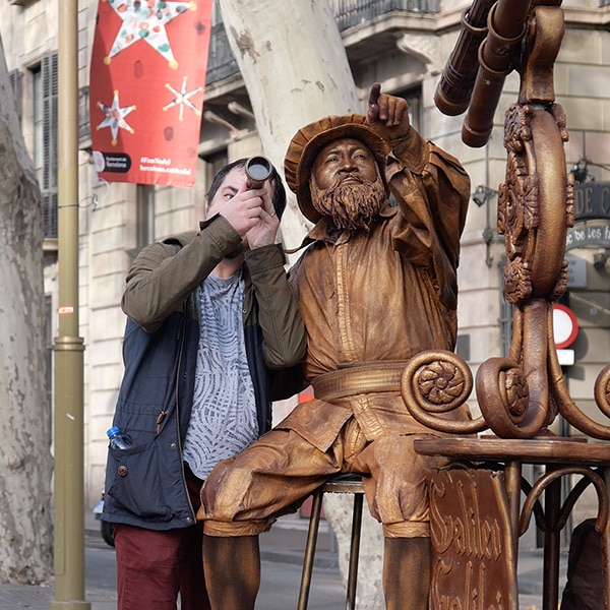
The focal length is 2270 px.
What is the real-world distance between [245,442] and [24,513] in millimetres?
9117

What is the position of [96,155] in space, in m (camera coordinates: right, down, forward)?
(-1.64, -1.18, 17.83)

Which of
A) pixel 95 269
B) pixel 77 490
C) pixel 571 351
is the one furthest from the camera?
pixel 95 269

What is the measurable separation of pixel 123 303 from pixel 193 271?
0.40m

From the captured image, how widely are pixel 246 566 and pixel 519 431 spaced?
142 centimetres

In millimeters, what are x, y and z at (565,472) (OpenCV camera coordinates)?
(571, 366, 4979)

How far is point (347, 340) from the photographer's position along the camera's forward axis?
6.38 m

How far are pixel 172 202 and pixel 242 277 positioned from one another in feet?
93.5

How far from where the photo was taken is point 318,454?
620cm

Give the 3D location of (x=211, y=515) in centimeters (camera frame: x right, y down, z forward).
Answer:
(-25, 56, 603)

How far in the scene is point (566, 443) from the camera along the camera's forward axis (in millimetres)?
4757

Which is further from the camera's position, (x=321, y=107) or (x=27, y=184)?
(x=27, y=184)

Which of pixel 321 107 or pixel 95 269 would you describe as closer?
pixel 321 107

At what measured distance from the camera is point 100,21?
53.5 ft

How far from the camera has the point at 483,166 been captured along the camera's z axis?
25.3 m

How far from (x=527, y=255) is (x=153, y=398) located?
1.86m

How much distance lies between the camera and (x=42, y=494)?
15.8 meters

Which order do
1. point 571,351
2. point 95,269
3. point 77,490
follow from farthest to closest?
point 95,269
point 571,351
point 77,490

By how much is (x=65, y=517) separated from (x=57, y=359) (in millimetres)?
895

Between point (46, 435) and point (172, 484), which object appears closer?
point (172, 484)

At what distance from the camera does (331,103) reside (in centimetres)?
1013

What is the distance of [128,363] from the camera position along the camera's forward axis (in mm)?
6808

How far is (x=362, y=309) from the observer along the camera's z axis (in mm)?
6386
